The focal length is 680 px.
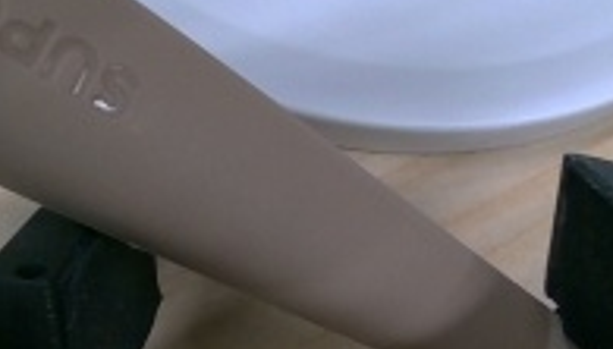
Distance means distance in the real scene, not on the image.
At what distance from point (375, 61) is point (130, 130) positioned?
7.3cm

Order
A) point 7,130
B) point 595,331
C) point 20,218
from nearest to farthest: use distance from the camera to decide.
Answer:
point 7,130 → point 595,331 → point 20,218

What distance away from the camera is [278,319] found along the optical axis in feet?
0.395

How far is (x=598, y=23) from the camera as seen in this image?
0.136m

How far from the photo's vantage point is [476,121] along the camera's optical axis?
125 millimetres

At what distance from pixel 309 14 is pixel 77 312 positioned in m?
0.075

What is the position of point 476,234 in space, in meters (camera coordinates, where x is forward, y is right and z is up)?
(0.130, 0.032, -0.012)

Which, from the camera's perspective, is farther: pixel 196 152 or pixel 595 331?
pixel 595 331

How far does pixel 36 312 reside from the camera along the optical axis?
0.069m

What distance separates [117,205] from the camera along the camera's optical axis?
0.213 ft

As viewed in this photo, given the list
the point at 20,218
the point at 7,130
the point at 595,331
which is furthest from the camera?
the point at 20,218

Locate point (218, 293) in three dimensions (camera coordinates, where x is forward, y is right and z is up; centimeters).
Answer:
(12.0, -1.6, -2.1)

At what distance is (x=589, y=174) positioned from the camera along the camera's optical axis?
0.094 meters

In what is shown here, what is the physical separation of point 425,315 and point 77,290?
0.041 metres

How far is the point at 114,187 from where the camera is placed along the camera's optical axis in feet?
0.207

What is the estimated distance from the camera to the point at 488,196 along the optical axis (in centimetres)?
13.2

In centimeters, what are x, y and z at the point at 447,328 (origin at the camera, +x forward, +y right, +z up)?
(8.6, 1.8, -2.0)

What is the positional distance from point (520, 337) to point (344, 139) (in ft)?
0.163

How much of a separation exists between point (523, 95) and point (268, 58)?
48mm

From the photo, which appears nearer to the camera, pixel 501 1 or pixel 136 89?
pixel 136 89

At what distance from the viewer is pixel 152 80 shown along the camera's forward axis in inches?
2.41
